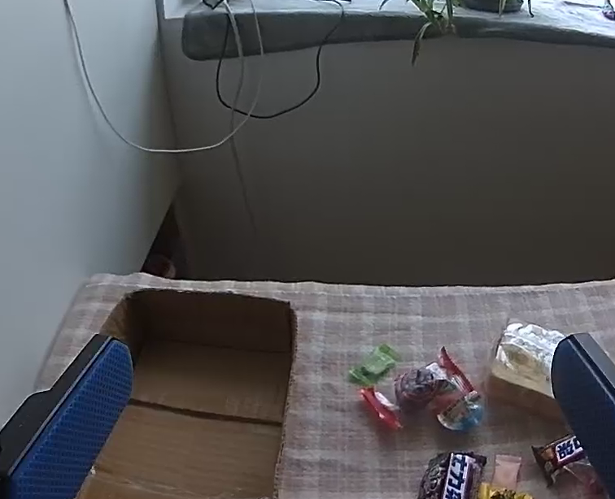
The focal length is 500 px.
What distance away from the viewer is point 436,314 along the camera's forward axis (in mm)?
505

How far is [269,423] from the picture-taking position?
410 millimetres

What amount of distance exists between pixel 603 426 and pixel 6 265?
473 millimetres

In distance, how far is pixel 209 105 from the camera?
0.81m

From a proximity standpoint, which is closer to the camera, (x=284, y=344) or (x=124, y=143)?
(x=284, y=344)

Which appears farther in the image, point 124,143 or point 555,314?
point 124,143

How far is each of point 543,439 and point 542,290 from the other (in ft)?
0.63

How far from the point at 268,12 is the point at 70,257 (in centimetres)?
47.0

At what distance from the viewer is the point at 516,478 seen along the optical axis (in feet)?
1.17

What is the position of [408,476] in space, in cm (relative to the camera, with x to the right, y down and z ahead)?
(7.9, 18.7, 37.3)

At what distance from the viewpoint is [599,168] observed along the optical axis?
840 millimetres

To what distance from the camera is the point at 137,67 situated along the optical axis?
2.229 ft

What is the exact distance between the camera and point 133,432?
400mm

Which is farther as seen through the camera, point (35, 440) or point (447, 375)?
point (447, 375)

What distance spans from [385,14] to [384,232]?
412mm

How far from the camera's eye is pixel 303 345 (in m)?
0.48

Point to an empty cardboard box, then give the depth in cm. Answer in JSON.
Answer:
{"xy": [190, 434], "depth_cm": 40.2}

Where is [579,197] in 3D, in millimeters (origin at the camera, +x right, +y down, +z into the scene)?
(538, -92, 885)
